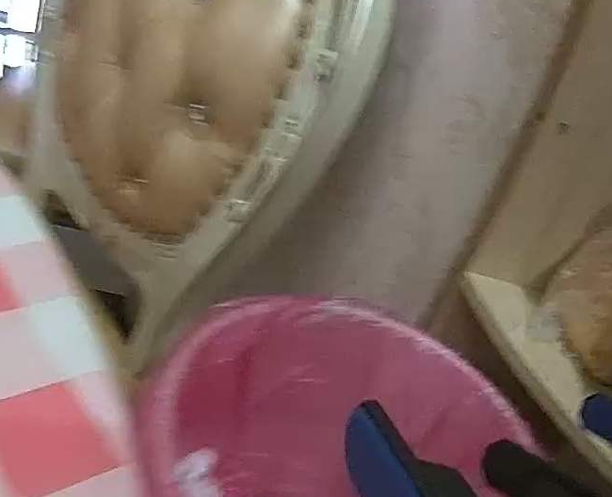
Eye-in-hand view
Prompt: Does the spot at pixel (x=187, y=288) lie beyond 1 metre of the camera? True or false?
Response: False

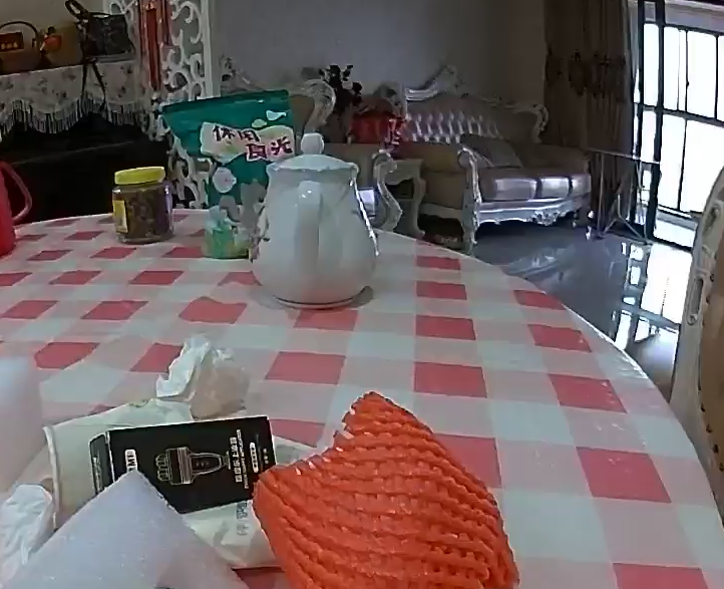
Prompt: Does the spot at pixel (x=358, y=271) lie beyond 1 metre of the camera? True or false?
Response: False

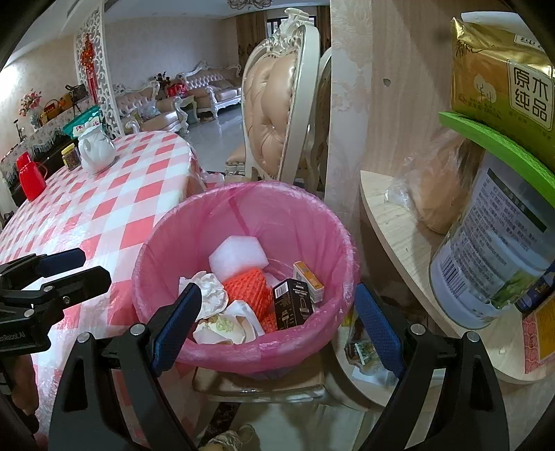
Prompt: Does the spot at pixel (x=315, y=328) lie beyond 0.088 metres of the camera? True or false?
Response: True

